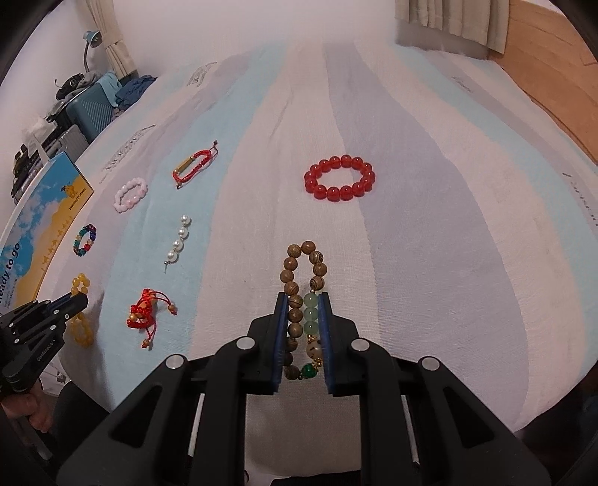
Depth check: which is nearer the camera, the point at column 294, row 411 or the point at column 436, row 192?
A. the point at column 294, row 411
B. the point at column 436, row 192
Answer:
A.
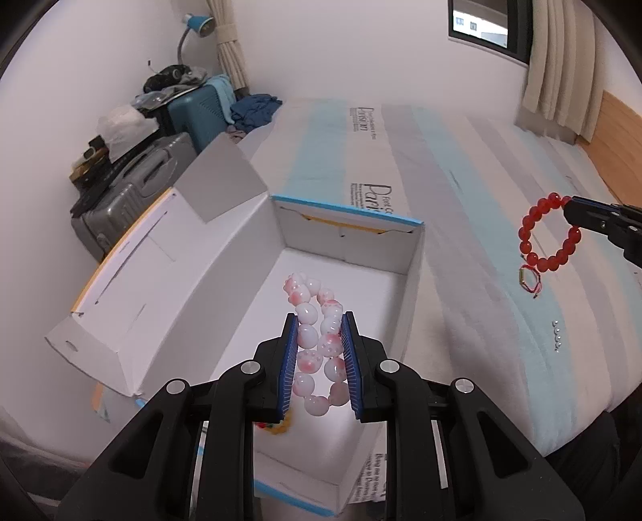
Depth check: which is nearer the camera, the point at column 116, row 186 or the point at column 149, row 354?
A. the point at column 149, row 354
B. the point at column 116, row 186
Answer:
A.
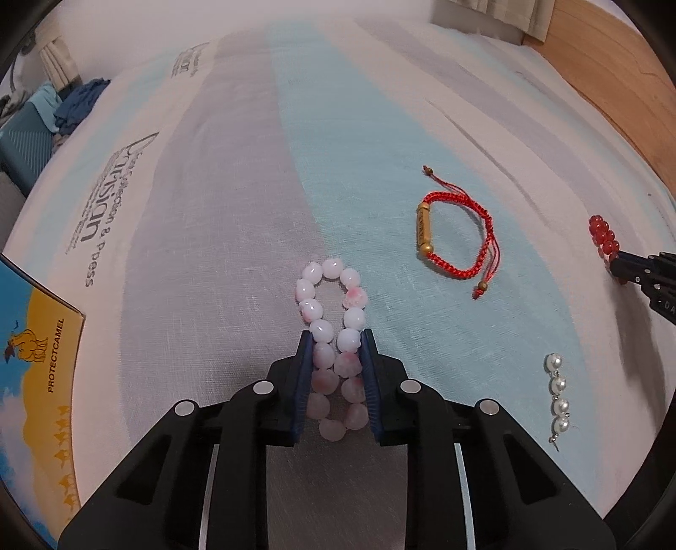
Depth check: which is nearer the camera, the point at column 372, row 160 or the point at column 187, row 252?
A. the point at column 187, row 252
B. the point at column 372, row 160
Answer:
A.
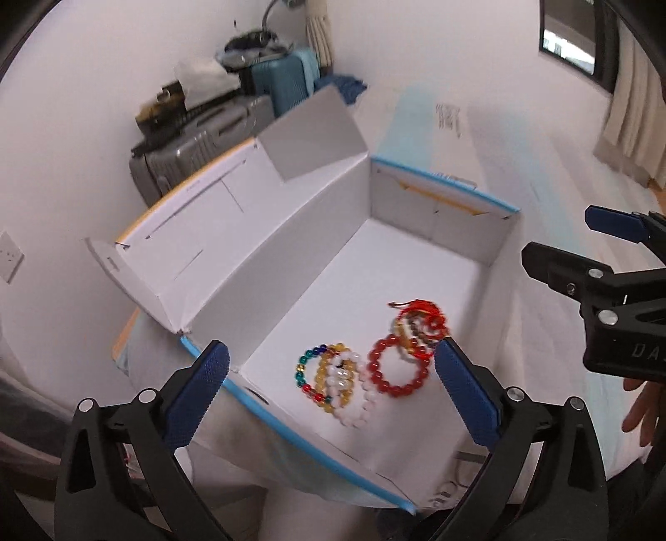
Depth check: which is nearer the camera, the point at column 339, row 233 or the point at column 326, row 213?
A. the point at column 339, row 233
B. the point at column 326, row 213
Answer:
B.
